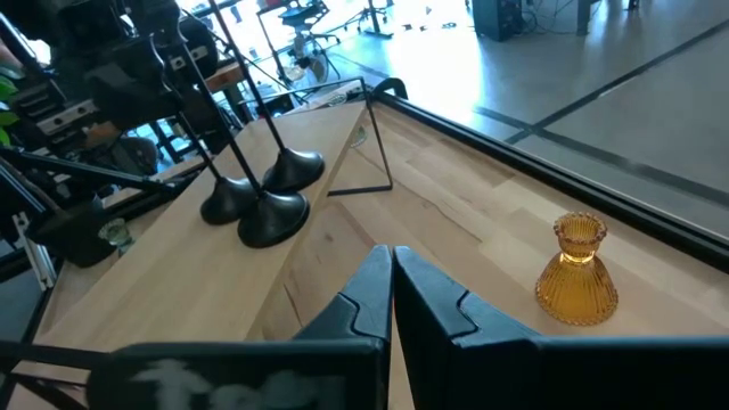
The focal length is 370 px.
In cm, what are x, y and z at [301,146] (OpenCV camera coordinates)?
(-7.4, -7.3, 45.0)

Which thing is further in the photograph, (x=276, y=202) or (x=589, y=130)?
(x=589, y=130)

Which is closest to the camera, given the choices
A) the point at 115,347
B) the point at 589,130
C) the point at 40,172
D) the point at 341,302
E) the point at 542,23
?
the point at 341,302

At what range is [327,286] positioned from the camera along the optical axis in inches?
18.17

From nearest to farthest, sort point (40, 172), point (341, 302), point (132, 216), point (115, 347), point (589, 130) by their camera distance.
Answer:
point (341, 302) < point (115, 347) < point (40, 172) < point (132, 216) < point (589, 130)

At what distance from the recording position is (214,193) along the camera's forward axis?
38.2 cm

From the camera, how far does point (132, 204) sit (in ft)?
2.562

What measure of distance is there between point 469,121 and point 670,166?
1.093 metres

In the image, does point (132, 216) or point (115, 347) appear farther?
point (132, 216)

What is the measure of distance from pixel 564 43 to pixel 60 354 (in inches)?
137.97

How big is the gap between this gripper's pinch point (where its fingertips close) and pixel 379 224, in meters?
0.416

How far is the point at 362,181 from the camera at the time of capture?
0.624 meters

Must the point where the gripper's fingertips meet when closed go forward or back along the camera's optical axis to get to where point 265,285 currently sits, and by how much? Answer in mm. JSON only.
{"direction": "forward", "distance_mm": 167}

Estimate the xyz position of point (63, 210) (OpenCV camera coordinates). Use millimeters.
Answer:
(-535, 7, 657)

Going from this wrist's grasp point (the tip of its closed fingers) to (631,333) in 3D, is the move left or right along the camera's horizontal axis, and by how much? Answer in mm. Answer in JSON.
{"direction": "right", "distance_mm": 220}

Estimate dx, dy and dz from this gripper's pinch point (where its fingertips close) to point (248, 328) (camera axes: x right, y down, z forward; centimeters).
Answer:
(-8.7, 6.3, 13.9)

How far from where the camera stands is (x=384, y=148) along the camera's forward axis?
2.263ft

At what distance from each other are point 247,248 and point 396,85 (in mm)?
655

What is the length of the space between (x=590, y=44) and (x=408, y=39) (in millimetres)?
1933

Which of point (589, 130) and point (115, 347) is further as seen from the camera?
point (589, 130)

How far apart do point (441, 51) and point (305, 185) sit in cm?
362.4

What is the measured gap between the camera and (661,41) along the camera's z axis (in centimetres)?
248.2

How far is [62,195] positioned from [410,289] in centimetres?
85.1

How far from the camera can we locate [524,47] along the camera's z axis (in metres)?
3.091

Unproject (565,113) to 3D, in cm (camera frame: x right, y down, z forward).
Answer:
(118.0, -54.2, 214.6)

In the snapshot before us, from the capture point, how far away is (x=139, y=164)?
1686mm

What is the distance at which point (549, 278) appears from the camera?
34.9 cm
